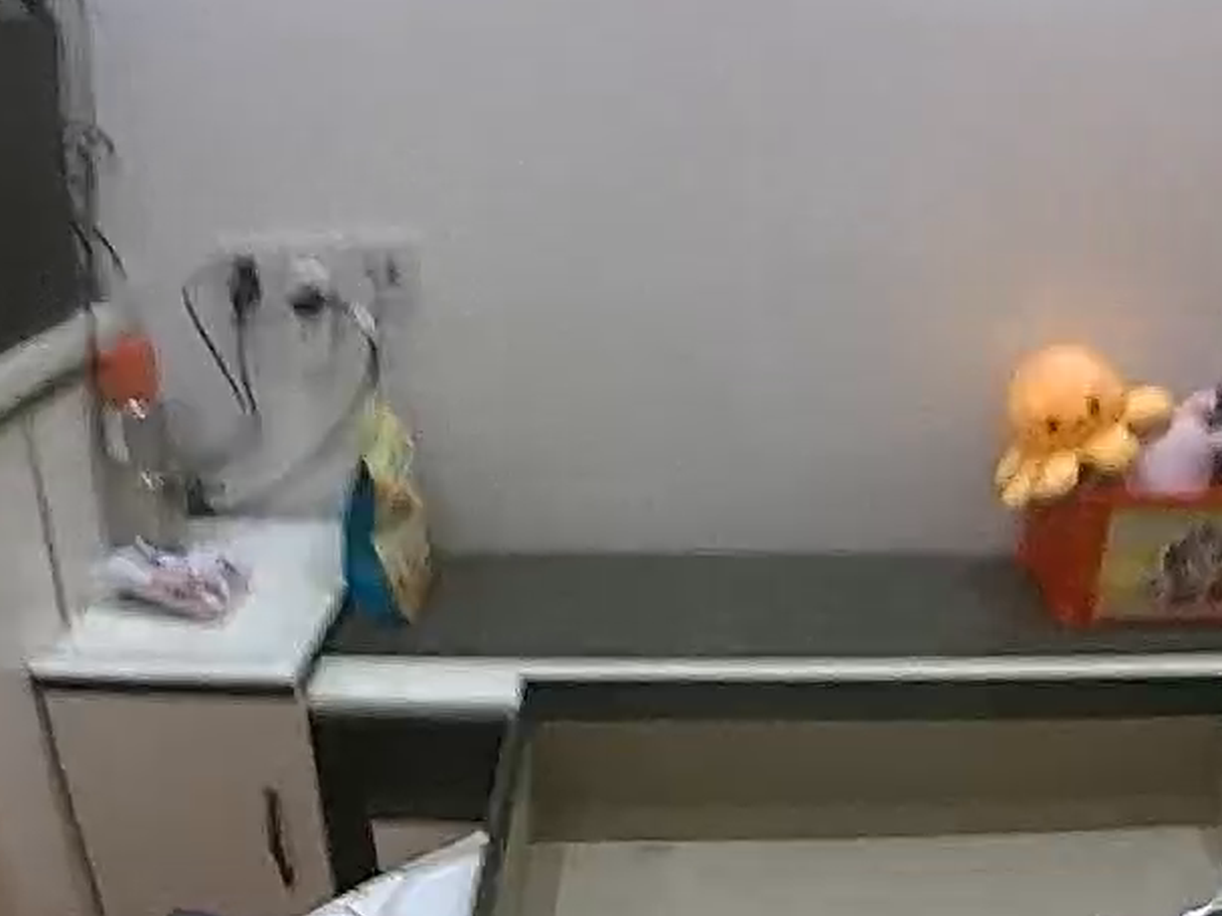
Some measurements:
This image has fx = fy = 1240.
<question>Sweeping your eyes across from the left edge, would the orange box near 1114,558 be seen after or before the midpoint?
(a) before (b) after</question>
<answer>(b)</answer>
<question>Moving sideways, through which edge could the plush toy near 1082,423 leave the frame only after the longer trip: right or left?
(a) right (b) left</question>
<answer>(b)</answer>
<question>Say the plush toy is blown rightward. Does it drift toward the middle or the edge of the image?
(a) the edge (b) the middle</question>
<answer>(a)</answer>
